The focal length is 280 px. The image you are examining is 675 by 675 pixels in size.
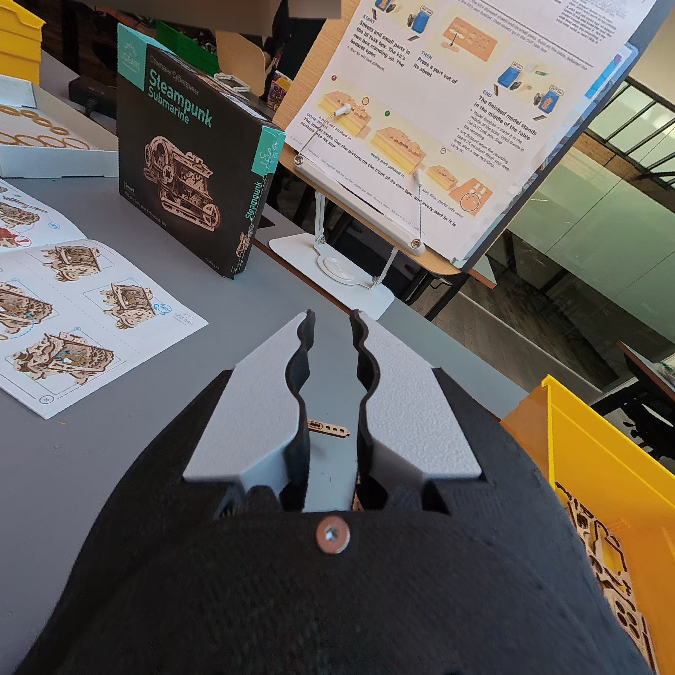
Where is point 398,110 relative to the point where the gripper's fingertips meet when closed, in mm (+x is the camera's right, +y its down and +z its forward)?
(78, -271, 203)

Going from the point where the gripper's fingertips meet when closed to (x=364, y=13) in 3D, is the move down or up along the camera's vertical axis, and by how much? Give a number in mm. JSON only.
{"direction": "up", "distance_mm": 385}

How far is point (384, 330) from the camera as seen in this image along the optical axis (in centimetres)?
11.6

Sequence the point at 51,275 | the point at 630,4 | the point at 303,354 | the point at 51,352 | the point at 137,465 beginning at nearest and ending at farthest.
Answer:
1. the point at 137,465
2. the point at 303,354
3. the point at 51,352
4. the point at 51,275
5. the point at 630,4

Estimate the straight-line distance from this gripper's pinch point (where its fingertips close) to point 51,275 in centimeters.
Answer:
25.2

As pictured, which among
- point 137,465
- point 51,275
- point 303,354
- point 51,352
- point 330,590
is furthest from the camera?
point 51,275

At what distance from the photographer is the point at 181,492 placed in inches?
2.38

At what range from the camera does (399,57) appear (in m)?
0.346

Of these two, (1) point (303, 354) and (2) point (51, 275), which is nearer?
(1) point (303, 354)

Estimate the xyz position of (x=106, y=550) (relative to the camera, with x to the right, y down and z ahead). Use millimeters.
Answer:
(-42, 39, 52)

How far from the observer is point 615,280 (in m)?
3.300

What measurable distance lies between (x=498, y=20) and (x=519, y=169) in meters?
0.163

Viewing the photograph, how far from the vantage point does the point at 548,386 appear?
0.331 metres

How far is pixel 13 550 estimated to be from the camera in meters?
0.133

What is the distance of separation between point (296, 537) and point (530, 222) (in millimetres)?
4301

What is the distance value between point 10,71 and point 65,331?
49.4 cm

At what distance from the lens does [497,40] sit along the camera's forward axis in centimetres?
32.1

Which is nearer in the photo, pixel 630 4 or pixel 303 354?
pixel 303 354

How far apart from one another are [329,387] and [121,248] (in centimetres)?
27.2

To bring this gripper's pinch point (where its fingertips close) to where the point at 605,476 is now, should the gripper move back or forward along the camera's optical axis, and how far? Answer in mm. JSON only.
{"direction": "forward", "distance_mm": 193}

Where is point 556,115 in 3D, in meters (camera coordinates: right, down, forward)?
(0.246, -0.250, 0.319)

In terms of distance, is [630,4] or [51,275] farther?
[630,4]

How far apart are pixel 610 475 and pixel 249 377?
1.526 ft

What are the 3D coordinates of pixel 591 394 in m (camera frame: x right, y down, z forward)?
(3.113, 0.696, 3.470)

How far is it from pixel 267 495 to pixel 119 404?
0.196 metres

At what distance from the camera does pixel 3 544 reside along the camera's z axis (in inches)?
5.23

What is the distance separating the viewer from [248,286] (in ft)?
1.205
